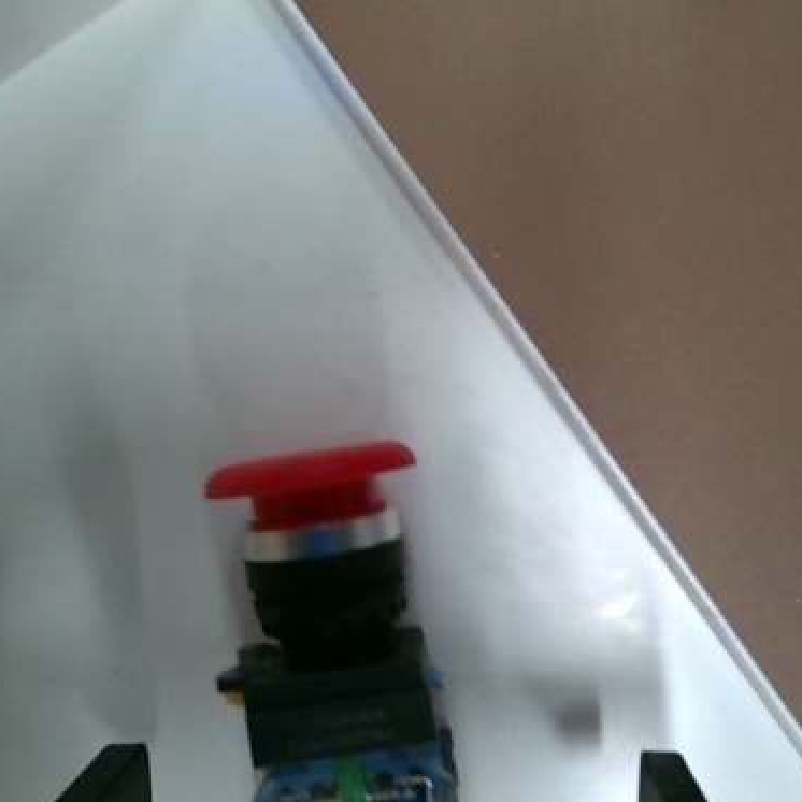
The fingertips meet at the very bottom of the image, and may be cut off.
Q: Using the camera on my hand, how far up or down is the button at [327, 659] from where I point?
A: up by 26 millimetres
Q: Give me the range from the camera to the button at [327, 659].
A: 152 millimetres
